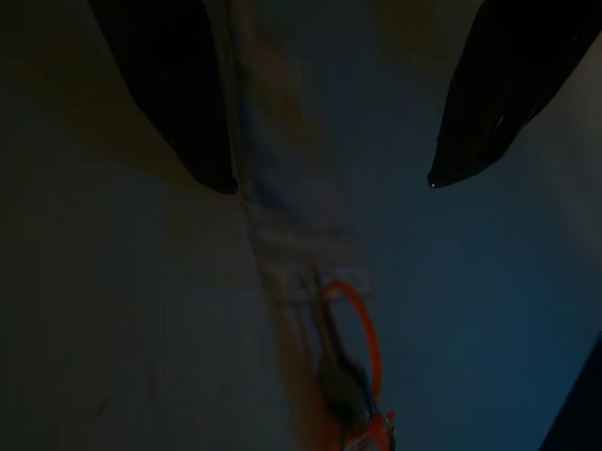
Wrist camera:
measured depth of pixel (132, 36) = 6.3 centimetres.
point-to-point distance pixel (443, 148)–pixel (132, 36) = 7.7 centimetres.
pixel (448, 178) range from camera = 10.3 centimetres.
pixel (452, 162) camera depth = 9.7 centimetres.
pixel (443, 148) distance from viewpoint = 10.0 centimetres.
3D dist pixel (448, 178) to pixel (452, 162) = 0.7 centimetres.
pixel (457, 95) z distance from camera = 8.9 centimetres.
